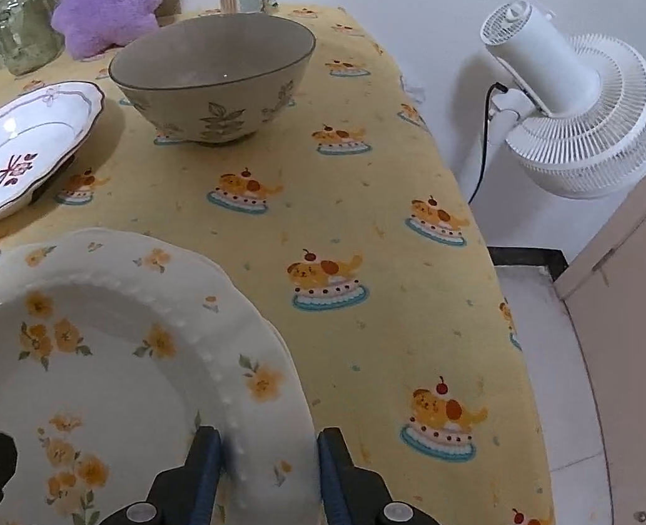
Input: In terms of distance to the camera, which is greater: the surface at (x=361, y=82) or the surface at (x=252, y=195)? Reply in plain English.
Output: The surface at (x=361, y=82) is the more distant one.
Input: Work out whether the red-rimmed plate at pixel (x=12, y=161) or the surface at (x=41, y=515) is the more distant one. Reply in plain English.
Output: The red-rimmed plate at pixel (x=12, y=161) lies farther out.
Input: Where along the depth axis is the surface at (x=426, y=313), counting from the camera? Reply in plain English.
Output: I'd say 7.3 inches.
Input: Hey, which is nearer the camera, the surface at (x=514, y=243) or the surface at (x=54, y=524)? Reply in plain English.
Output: the surface at (x=54, y=524)
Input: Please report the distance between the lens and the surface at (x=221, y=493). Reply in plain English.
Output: Around 4.0 inches.
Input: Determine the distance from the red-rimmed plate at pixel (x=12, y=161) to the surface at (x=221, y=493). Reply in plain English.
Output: Estimated: 12.0 inches.
